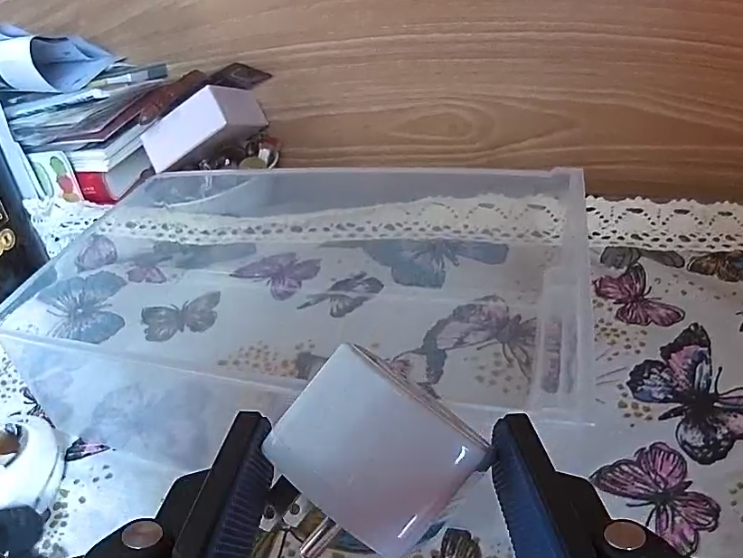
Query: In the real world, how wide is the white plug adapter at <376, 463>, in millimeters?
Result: 35 millimeters or so.
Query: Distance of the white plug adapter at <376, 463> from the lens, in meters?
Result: I'd say 0.099 meters.
